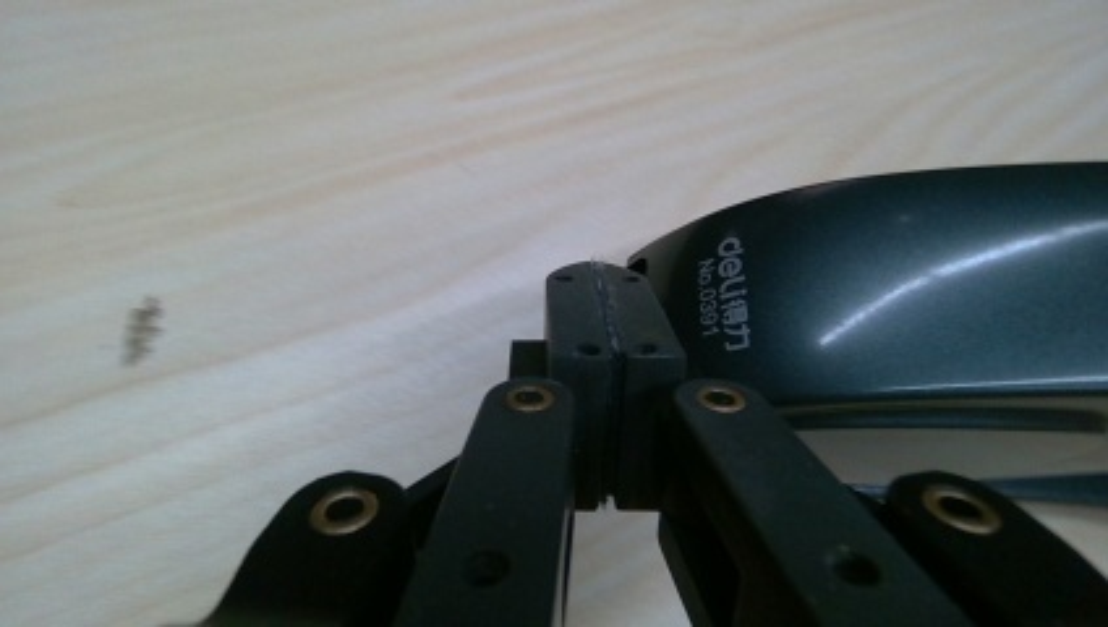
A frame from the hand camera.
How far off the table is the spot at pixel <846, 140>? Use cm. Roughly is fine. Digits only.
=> 0
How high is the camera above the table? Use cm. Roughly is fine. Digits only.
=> 12
